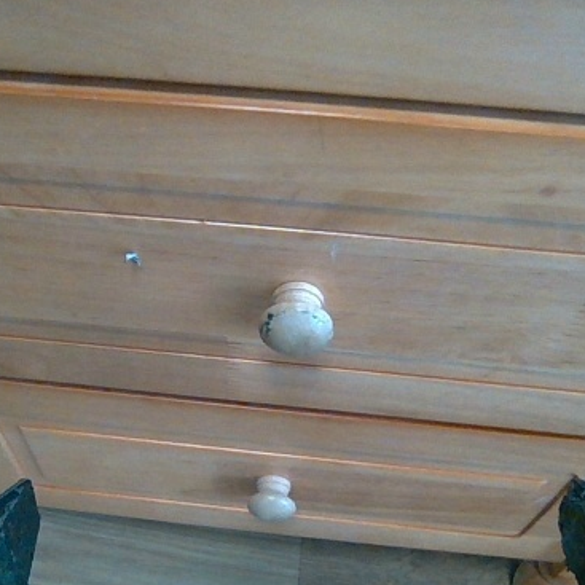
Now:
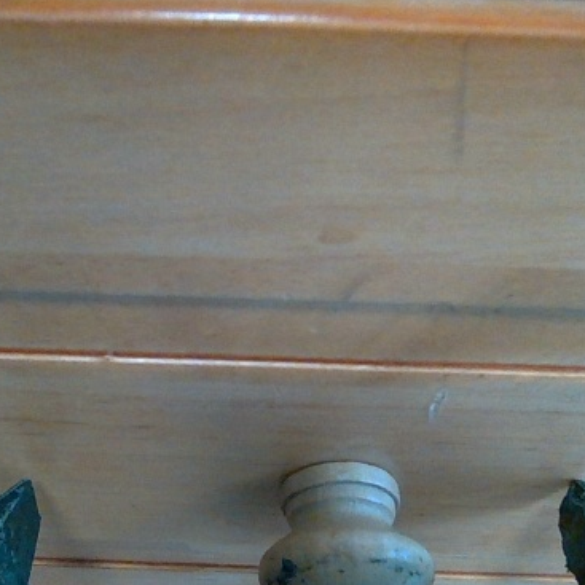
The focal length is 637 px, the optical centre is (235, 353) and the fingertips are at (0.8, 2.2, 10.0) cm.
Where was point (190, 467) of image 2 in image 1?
[232, 282]
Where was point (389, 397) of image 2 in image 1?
[314, 246]
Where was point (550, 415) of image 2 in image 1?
[382, 259]
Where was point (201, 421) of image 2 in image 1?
[238, 256]
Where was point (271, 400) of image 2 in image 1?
[267, 246]
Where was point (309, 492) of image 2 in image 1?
[282, 293]
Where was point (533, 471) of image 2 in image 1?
[381, 291]
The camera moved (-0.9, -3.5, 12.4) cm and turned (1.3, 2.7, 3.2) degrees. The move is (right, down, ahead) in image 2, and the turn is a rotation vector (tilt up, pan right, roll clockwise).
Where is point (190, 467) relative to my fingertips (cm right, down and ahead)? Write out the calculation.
Same point in image 1: (232, 282)
Lens distortion: small
Without the rotation = (232, 282) rotated by (-1.3, -2.7, -3.2) degrees = (198, 298)
Parallax in y = 298 - 467 = -169 px
Pixels from centre = 298 - 353 = -55 px
Depth = (focal length * move down - pixels from centre * move ahead) / parallax = (637 * (-3.5) - (-55) * 12.4) / (-169) = (-2229.5 - (-682)) / (-169) = -1547.5 / (-169) = 9.2 cm
Right of the camera = (x - centre x) * depth / focal length = (190 - 235) * 9.2 / 637 = -0.6 cm
Down from the camera = (y - centre y) * depth / focal length = (467 - 353) * 9.2 / 637 = 1.6 cm
Offset = (right, down, depth) - fingertips = (-0.6, 1.6, 9.2) - (0.8, 2.2, 10.0) = (-1.4, -0.6, -0.8) cm
Would closing now pinch that exact spot? yes
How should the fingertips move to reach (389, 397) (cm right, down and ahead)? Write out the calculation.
Same point in image 1: (314, 246)
Lens distortion: small
Without the rotation = (314, 246) rotated by (-1.3, -2.7, -3.2) degrees = (278, 258)
Parallax in y = 258 - 397 = -139 px
Pixels from centre = 258 - 353 = -95 px
Depth = (focal length * move down - pixels from centre * move ahead) / parallax = (637 * (-3.5) - (-95) * 12.4) / (-139) = (-2229.5 - (-1178)) / (-139) = -1051.5 / (-139) = 7.6 cm
Right of the camera = (x - centre x) * depth / focal length = (389 - 235) * 7.6 / 637 = 1.8 cm
Down from the camera = (y - centre y) * depth / focal length = (397 - 353) * 7.6 / 637 = 0.5 cm
Offset = (right, down, depth) - fingertips = (1.8, 0.5, 7.6) - (0.8, 2.2, 10.0) = (1.0, -1.7, -2.4) cm
Would closing now pinch that exact spot? no
